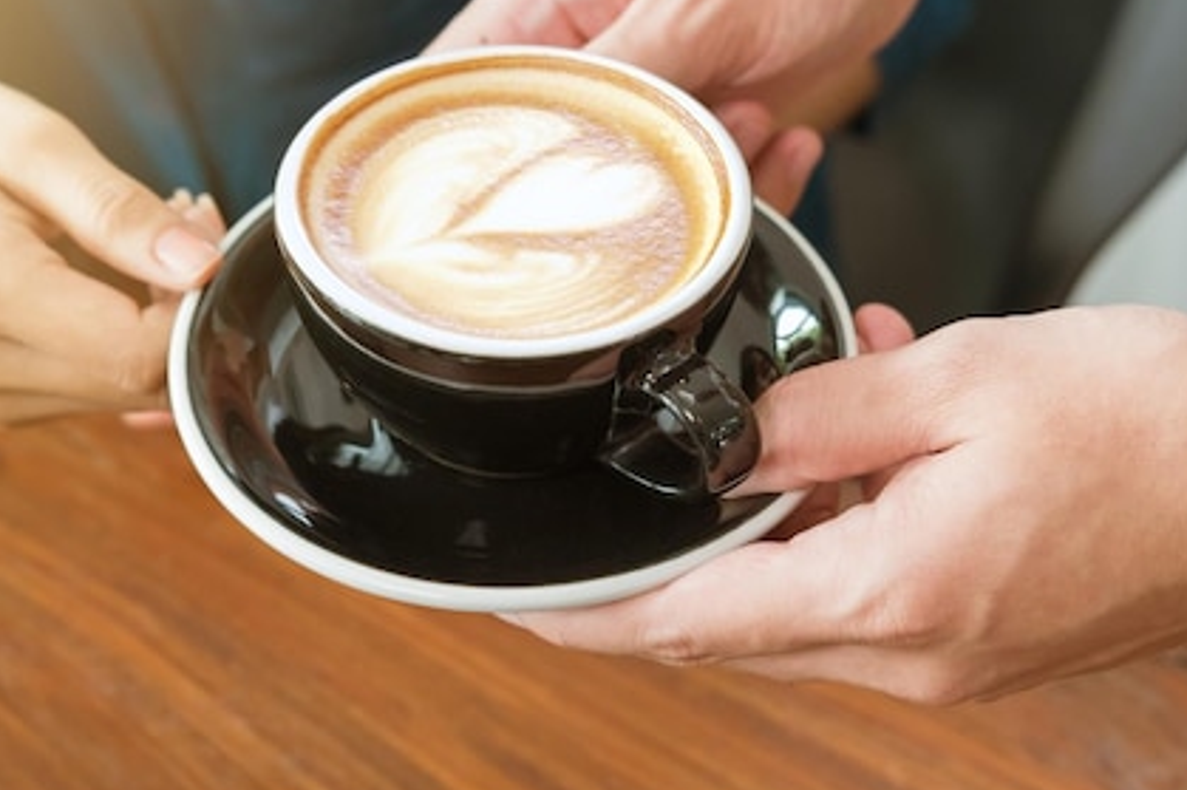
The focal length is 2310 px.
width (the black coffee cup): 9.7 centimetres
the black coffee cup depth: 51.2 centimetres
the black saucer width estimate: 13.5 centimetres
